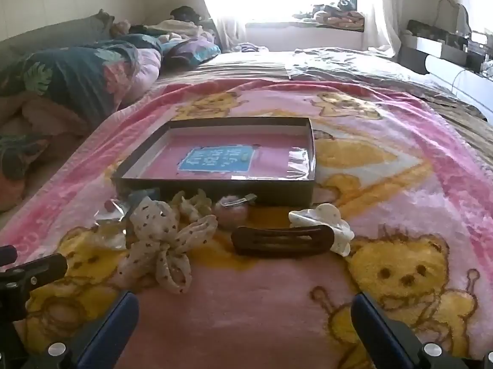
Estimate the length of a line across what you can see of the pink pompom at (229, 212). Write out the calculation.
Real size ≈ 3.9 cm
Edges: (214, 212), (247, 212)
Size in pixels = 247 - 214 = 33 px
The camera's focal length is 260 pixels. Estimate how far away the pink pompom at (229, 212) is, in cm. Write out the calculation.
Depth = focal length × real size / size in pixels = 260 × 3.9 / 33 = 30.7 cm
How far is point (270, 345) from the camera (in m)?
0.208
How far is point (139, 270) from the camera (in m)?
0.250
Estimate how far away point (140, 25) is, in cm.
168.0
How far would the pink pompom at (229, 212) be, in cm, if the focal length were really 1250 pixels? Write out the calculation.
Depth = focal length × real size / size in pixels = 1250 × 3.9 / 33 = 147.7 cm
